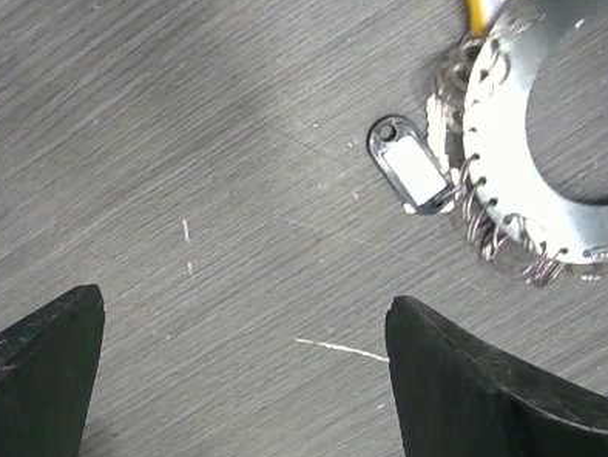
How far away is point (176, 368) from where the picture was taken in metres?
0.277

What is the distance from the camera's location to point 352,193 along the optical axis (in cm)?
26.2

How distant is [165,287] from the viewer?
261mm

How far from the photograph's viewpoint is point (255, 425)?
0.972ft

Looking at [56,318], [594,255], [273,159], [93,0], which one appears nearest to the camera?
[56,318]

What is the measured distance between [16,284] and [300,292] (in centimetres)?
12.4

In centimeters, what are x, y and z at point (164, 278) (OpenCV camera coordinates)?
(-6.1, 2.2, 26.0)

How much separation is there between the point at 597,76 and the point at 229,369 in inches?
8.11

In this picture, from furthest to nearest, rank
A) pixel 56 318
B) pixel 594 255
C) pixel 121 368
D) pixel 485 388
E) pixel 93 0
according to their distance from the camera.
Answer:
pixel 594 255
pixel 121 368
pixel 93 0
pixel 56 318
pixel 485 388

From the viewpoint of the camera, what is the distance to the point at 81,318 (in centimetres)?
12.7

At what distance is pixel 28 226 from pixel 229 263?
0.085 metres

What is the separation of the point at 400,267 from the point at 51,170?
0.157m

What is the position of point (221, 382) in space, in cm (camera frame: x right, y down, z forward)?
(-3.9, 7.3, 28.4)

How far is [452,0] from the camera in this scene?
242 millimetres

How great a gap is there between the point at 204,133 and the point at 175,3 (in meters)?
0.050

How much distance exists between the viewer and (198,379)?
28.1cm

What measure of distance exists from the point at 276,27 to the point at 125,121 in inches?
2.72

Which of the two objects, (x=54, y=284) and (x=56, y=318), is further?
(x=54, y=284)

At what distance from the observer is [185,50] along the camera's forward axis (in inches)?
9.00

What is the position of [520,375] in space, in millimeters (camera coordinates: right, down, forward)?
(33, 22, 94)

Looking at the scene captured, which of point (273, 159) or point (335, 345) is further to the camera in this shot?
point (335, 345)

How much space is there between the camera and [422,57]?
247mm

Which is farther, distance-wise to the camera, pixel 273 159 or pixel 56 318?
pixel 273 159
